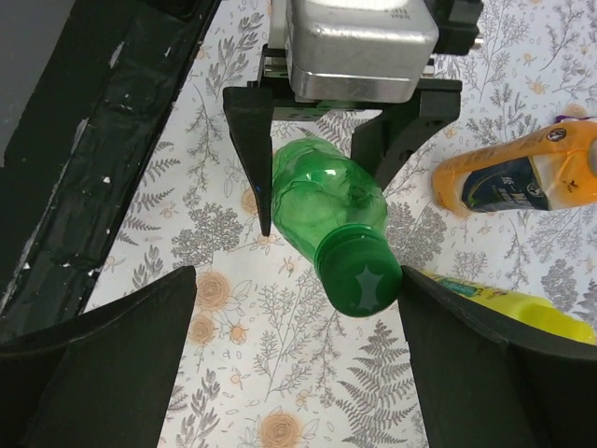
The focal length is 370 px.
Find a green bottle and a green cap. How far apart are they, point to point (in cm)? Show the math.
Green bottle: pixel (328, 204), depth ≈ 17.7 cm
Green cap: pixel (357, 268), depth ≈ 13.4 cm
Offset across the image ≈ 2.7 cm
Depth offset = 17.7 - 13.4 = 4.3 cm
Straight-line distance = √(offset across the image² + depth offset²) = √(2.7² + 4.3²) = 5.1 cm
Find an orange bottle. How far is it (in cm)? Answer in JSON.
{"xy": [544, 170], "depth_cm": 27.4}
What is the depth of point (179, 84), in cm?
38.7
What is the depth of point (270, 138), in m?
0.188
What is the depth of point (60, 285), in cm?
36.2
